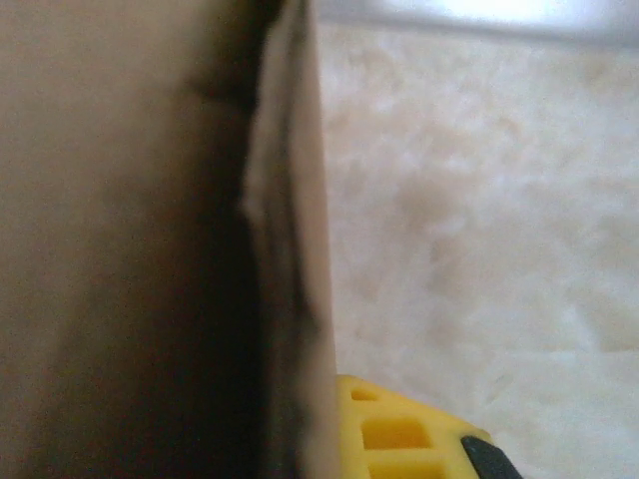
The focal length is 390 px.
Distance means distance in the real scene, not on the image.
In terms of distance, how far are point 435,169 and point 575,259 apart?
107 mm

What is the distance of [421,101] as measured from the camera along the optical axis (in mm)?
328

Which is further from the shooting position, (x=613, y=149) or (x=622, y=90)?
(x=622, y=90)

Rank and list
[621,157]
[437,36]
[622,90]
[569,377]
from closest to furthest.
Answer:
1. [569,377]
2. [621,157]
3. [622,90]
4. [437,36]

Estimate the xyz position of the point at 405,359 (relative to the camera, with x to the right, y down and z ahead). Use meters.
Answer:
(0.046, 0.062, 0.209)

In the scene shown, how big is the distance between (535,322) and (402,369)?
0.075 meters

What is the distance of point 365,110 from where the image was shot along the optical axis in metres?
0.335

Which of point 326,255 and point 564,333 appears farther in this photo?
point 326,255

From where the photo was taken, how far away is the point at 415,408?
0.072 meters

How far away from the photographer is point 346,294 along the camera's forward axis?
0.238m

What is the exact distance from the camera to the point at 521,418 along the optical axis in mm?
183

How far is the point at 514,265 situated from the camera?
228 millimetres

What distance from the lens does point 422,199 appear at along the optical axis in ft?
0.881

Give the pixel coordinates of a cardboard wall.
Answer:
[291, 250]

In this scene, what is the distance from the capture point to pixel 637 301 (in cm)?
20.3

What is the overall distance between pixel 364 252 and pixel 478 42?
0.821ft

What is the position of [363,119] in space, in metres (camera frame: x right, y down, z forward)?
(0.037, -0.104, 0.328)

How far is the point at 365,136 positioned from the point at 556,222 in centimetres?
15.2
